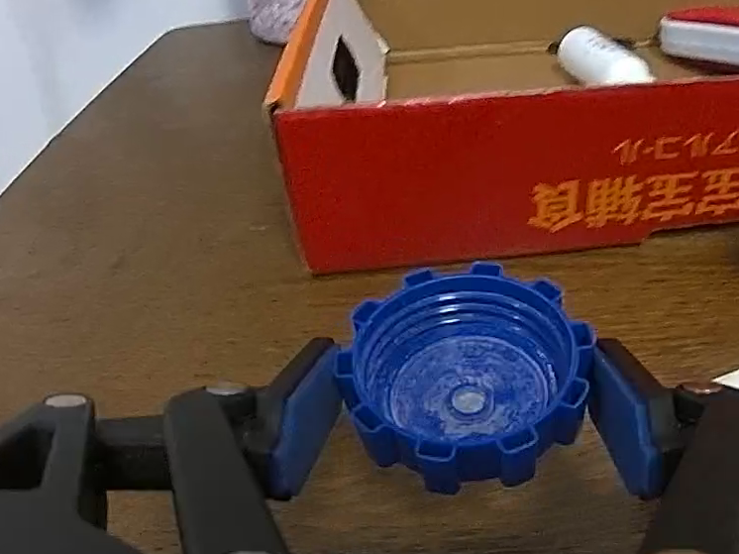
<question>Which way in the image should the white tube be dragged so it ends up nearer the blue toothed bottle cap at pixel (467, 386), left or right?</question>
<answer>left</answer>
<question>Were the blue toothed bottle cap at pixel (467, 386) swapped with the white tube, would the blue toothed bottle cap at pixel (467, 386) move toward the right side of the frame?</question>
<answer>yes</answer>
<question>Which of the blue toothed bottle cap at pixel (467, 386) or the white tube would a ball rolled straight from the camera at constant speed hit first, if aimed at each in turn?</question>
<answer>the blue toothed bottle cap</answer>
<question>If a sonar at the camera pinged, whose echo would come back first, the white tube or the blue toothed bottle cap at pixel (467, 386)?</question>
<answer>the blue toothed bottle cap</answer>
